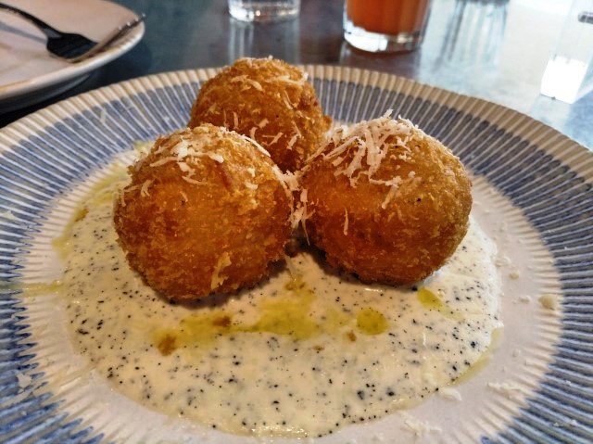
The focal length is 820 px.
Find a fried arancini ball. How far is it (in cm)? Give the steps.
Position in the image: (203, 213)
Endpoints: (131, 263), (275, 165)
Span in pixels = √((275 - 131)² + (263 - 165)²) = 174 px
Real span ≈ 5.3 cm
Depth = focal length × real span / span in pixels = 820 × 5.3 / 174 = 25.0 cm
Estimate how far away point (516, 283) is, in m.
0.27
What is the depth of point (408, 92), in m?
0.36
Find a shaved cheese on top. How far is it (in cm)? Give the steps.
Position in the image: (366, 145)
Endpoints: (315, 156), (413, 125)
Span in pixels = √((413 - 315)² + (156 - 125)²) = 103 px
Real span ≈ 3.2 cm
Depth = focal length × real span / span in pixels = 820 × 3.2 / 103 = 25.5 cm
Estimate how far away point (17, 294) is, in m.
0.26
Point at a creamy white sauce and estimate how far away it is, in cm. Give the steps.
Position in the image: (278, 358)
Endpoints: (74, 332), (489, 343)
Span in pixels = √((489 - 74)² + (343 - 332)²) = 415 px
Real span ≈ 12.6 cm
Depth = focal length × real span / span in pixels = 820 × 12.6 / 415 = 24.9 cm
